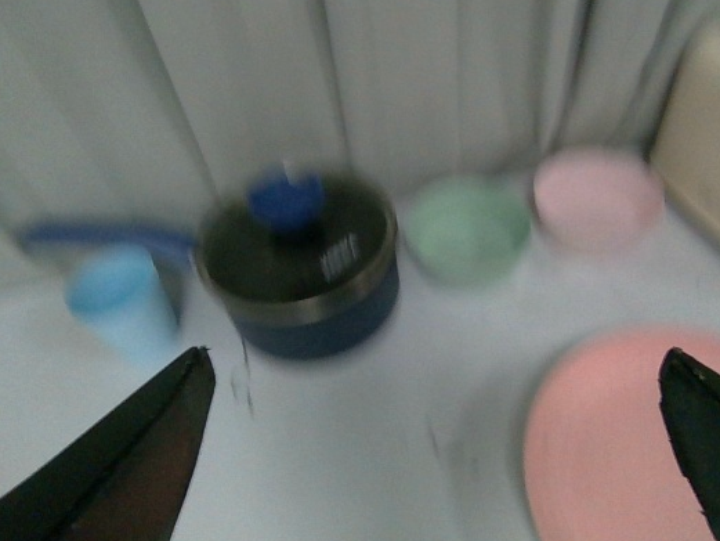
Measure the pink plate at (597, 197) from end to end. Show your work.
Real size ≈ 11.5 cm
Edge pixels: (535, 199), (662, 199)
Size in the image = 662 - 535 = 127 px
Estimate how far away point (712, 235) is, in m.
0.520
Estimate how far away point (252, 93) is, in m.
0.442
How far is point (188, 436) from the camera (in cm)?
9.1
